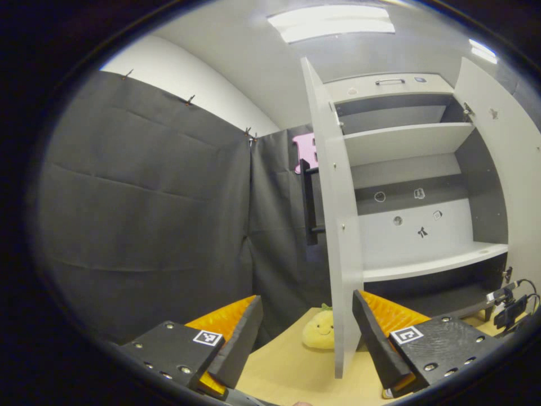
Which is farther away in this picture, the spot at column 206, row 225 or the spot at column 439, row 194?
the spot at column 206, row 225

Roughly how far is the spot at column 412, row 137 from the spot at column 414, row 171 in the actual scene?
19.3 cm

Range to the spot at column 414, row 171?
55.1 cm

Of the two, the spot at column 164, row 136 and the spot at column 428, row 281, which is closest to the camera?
the spot at column 428, row 281

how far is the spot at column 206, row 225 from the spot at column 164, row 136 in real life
68.0 cm

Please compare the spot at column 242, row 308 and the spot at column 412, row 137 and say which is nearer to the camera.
the spot at column 242, row 308

